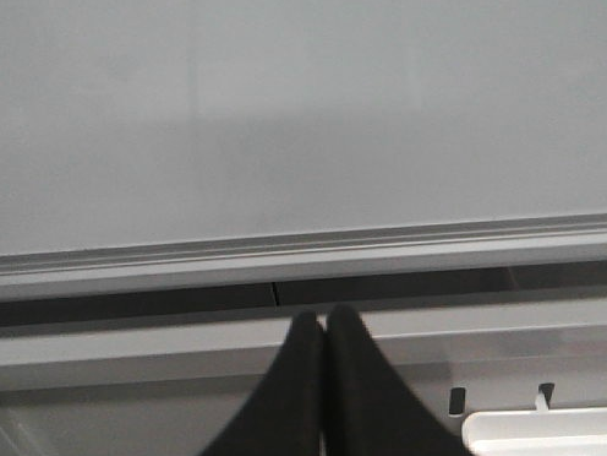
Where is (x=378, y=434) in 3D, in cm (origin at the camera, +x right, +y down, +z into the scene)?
(0.9, 2.5, 7.4)

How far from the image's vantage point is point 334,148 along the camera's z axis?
0.200 meters

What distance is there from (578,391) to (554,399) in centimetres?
1.2

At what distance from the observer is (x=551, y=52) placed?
0.177 m

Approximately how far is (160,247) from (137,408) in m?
0.110

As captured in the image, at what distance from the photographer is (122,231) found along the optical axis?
0.738 ft

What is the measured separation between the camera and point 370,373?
89mm

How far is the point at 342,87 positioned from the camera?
0.612ft

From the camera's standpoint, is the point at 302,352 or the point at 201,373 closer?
the point at 302,352

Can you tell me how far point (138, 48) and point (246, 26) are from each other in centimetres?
3.4

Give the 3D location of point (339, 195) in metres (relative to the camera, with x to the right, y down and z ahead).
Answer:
(0.013, -0.011, 0.211)

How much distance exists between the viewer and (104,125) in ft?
0.646

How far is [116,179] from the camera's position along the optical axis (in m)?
0.210

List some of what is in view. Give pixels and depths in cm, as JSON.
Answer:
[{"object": "whiteboard", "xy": [323, 70], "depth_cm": 18.3}, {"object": "white tray", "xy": [592, 454], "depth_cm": 28.6}]

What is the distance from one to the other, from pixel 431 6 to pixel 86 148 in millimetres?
120

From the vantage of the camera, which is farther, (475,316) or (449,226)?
(475,316)

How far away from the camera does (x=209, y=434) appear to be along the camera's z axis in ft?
1.032

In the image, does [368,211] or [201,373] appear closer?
[368,211]
